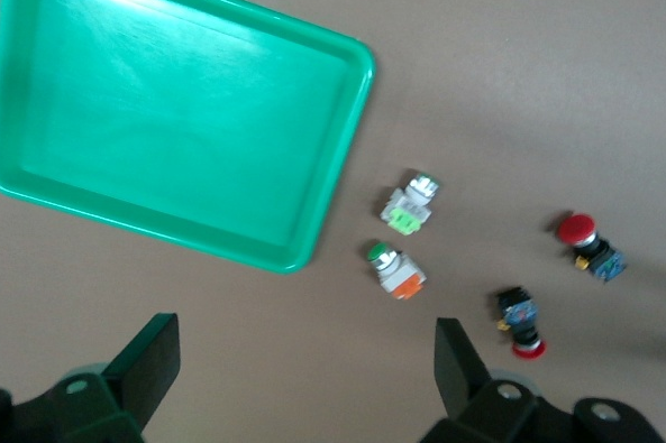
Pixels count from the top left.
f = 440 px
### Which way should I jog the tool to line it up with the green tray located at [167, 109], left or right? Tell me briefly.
Going by the photo, left.

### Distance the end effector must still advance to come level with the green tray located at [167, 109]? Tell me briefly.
Roughly 11.1 in ahead of the tips.

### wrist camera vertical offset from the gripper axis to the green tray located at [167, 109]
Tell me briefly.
Shift 4.2 in up to line up.

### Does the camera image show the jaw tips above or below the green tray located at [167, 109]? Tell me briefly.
The jaw tips appear below the green tray located at [167, 109] in the camera image.

